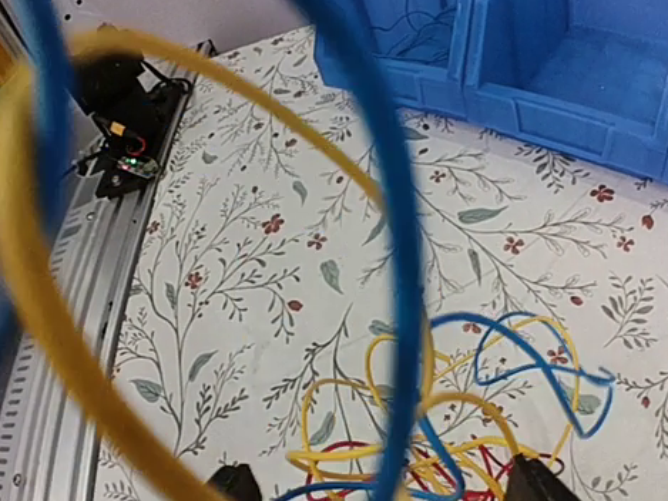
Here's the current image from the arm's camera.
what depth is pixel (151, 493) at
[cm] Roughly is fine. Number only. 27
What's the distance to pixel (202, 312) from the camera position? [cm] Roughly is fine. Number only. 35
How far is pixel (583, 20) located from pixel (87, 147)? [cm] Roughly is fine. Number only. 62
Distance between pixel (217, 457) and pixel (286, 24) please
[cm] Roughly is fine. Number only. 60
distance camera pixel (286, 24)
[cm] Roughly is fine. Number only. 67
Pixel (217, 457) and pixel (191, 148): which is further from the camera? pixel (191, 148)
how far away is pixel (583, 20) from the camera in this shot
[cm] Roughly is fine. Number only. 42
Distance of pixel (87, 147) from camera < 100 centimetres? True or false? True.
